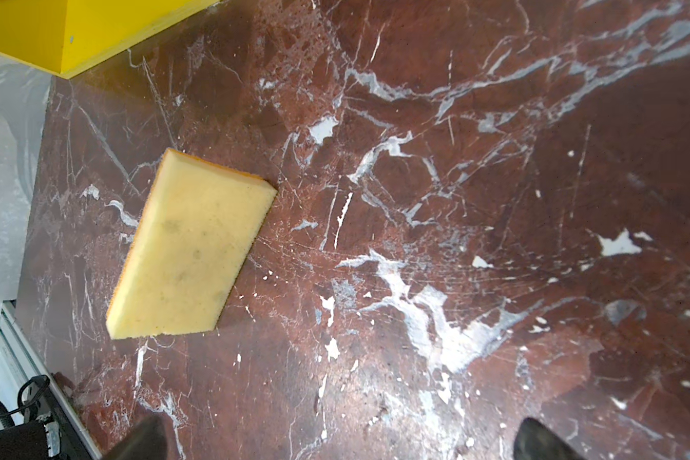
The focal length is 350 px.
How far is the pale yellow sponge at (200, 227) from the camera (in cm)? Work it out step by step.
Real size: about 11.6 cm
Edges: (162, 333), (222, 167)
Size in the image = sqrt((222 - 162)^2 + (333 - 167)^2) = 177 px
Depth = focal length * real size / size in the image = 350 * 11.6 / 177 = 22.9 cm
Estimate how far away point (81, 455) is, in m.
0.371
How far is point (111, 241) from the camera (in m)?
0.374
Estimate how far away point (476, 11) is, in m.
0.167
